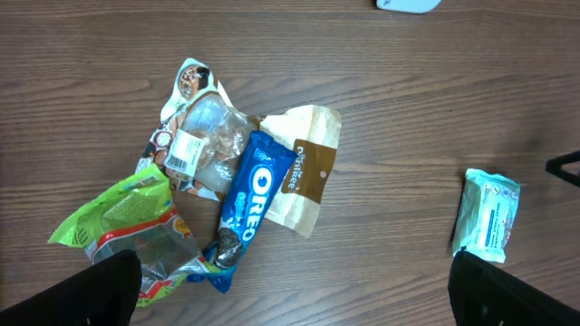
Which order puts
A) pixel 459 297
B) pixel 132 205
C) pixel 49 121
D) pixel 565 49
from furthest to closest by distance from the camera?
1. pixel 565 49
2. pixel 49 121
3. pixel 132 205
4. pixel 459 297

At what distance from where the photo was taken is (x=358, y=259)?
39.9cm

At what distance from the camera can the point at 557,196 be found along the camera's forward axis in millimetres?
452

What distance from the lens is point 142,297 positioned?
0.088 meters

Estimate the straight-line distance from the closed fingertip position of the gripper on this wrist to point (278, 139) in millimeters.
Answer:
250

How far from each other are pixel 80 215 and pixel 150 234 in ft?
0.250

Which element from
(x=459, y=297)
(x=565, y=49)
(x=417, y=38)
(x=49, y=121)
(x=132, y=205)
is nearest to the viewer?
(x=459, y=297)

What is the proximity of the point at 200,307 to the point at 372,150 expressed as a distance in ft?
0.997

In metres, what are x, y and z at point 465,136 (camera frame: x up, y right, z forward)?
(0.041, 0.257, 0.432)

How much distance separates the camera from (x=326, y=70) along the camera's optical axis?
405 millimetres

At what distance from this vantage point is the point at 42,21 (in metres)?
0.353

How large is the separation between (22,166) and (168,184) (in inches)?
7.19

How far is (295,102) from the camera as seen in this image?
1.299 feet

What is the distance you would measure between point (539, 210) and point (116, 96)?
2.041ft

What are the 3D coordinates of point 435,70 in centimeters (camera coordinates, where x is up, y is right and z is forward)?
(13.8, 21.2, 43.0)

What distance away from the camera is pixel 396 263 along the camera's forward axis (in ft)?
1.335

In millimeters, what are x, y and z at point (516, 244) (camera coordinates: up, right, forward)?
(-122, 337, 437)

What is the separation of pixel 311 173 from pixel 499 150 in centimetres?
30.7

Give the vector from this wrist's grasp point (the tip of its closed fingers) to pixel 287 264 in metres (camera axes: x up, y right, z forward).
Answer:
(-0.098, -0.004, 0.289)

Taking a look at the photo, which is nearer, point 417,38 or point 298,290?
point 298,290

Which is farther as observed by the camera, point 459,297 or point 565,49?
point 565,49

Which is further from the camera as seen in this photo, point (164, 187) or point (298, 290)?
point (298, 290)

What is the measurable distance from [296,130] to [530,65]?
403 mm

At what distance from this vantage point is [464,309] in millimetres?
75

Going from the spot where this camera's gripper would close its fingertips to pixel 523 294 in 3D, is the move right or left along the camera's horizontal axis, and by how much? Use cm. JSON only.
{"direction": "right", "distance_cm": 5.0}

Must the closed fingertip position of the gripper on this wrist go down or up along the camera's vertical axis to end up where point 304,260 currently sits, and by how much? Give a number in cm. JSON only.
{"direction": "down", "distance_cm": 9.3}

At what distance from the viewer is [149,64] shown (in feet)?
1.212
